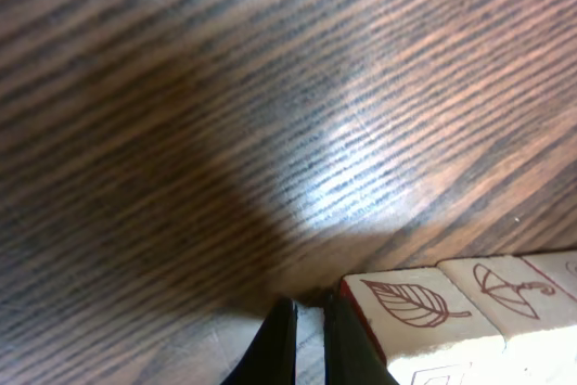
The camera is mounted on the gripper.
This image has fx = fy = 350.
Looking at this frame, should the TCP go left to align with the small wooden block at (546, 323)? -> no
